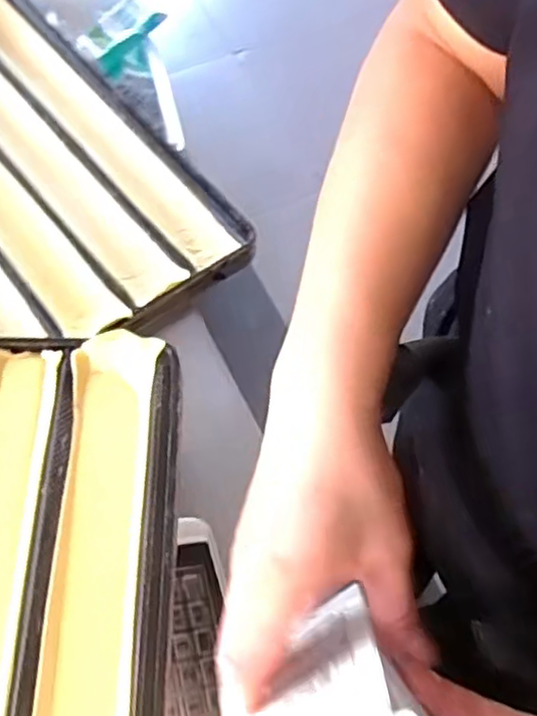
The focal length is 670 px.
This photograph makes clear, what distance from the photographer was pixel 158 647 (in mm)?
434

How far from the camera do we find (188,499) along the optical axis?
2.220 ft

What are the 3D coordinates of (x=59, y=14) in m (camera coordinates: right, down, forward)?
(-0.579, -0.942, 1.851)

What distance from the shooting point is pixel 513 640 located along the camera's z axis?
44.5 cm

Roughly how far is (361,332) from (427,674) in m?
0.17

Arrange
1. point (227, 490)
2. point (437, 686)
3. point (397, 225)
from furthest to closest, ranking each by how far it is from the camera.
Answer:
point (227, 490) > point (397, 225) > point (437, 686)

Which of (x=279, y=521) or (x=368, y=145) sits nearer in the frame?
(x=279, y=521)

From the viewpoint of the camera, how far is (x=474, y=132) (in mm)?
377

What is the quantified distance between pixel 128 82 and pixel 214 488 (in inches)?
57.37

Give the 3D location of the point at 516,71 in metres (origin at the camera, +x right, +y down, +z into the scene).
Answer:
(0.100, -0.115, 0.280)

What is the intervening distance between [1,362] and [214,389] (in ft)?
0.83

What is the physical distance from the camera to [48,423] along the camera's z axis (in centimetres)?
51.2

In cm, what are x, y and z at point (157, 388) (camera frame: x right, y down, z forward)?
(-8.8, 2.5, 51.6)

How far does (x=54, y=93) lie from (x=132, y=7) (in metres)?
1.22

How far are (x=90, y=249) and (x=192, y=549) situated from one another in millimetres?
356

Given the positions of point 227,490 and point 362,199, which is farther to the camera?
point 227,490

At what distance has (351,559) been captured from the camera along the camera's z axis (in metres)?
0.32

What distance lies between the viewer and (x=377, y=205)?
363 millimetres

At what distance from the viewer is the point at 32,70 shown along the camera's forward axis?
867mm

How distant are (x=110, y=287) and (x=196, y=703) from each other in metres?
0.42

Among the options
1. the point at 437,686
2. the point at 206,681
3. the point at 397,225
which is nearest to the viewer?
the point at 437,686

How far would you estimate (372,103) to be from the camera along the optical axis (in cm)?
37.1

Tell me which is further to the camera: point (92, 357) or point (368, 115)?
point (92, 357)
